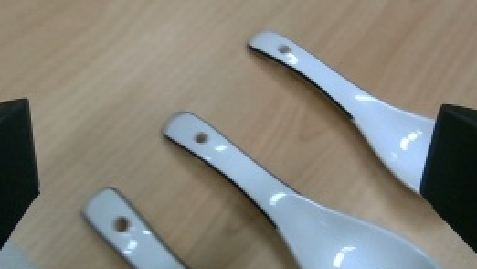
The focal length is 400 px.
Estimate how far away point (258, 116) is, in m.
0.199
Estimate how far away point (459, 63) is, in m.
0.222
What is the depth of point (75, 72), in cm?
20.6
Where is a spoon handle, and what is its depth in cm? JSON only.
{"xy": [187, 130], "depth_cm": 18.5}
